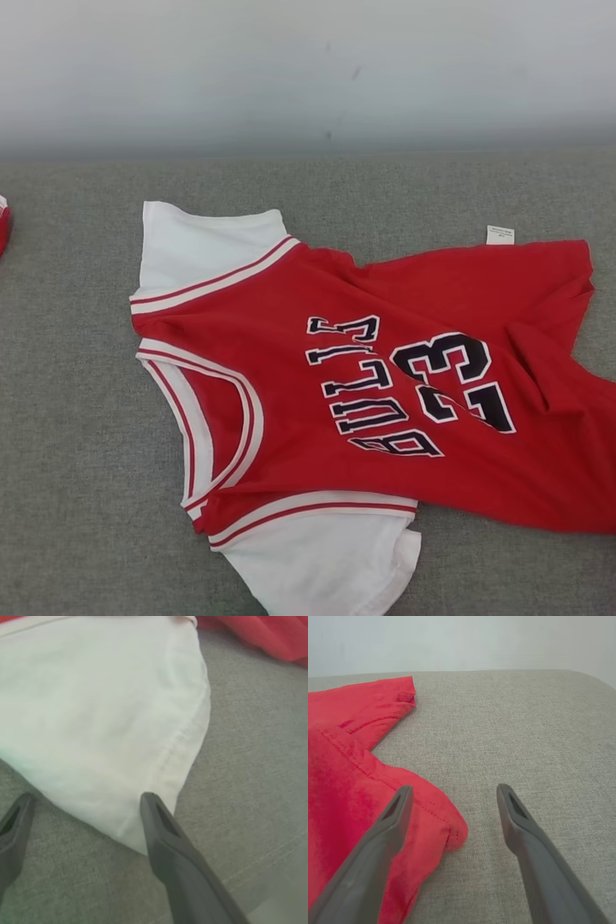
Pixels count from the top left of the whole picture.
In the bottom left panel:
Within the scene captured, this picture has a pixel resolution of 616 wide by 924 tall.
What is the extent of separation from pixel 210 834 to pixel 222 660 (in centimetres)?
13.5

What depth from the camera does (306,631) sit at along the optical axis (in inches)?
10.26

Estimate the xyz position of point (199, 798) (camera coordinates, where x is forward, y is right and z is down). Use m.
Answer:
(0.166, 0.025, 0.016)

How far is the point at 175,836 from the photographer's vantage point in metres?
0.090

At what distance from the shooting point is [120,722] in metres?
0.136

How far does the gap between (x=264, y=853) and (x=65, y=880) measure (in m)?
0.126

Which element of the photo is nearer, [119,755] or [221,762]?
[119,755]

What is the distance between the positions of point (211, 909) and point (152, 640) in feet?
0.476

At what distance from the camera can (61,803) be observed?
0.361 ft

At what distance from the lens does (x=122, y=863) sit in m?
0.127

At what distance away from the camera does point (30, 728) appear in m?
0.111

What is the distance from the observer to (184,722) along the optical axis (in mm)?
159

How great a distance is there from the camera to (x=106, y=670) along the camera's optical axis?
14.1cm

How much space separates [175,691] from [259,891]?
0.126 metres

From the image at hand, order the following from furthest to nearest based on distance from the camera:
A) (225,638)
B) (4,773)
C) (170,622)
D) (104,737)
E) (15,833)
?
1. (225,638)
2. (170,622)
3. (104,737)
4. (4,773)
5. (15,833)

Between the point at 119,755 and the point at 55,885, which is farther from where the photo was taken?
the point at 119,755

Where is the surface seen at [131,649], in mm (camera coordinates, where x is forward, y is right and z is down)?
(153, -12, -68)
